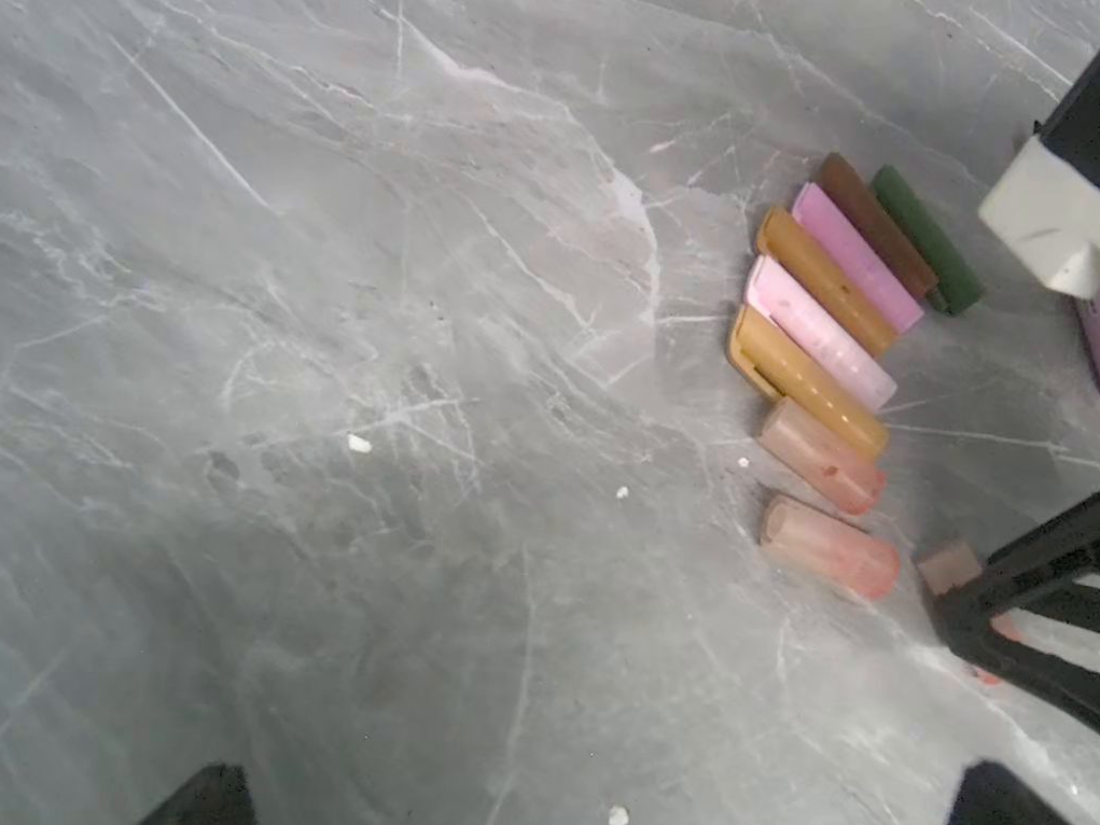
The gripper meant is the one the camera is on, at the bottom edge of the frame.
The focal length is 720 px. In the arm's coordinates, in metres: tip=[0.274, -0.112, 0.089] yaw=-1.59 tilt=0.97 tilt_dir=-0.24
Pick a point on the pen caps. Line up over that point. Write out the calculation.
Pen caps: pixel (827, 336)
Spot straight below the gripper: (491, 806)
Gap right in the picture ~ 0.095 m
Gap up in the picture ~ 0.121 m
Picture right, in the arm's axes = (cos(yaw), sin(yaw)) = (cos(-1.59), sin(-1.59)) = (-0.019, -1.000)
Picture up, in the arm's axes = (-sin(yaw), cos(yaw)) = (1.000, -0.019)
Move = gap right * picture right + gap up * picture up = 0.095 * (-0.019, -1.000) + 0.121 * (1.000, -0.019) = (0.119, -0.097) m
Goal = tip + move = (0.274, -0.112) + (0.119, -0.097) = (0.393, -0.209) m
Length of the move = sqrt(0.119**2 + (-0.097)**2) = 0.154 m
Lined up before moving (within 0.02 m)? 0.154 >= 0.02, so no
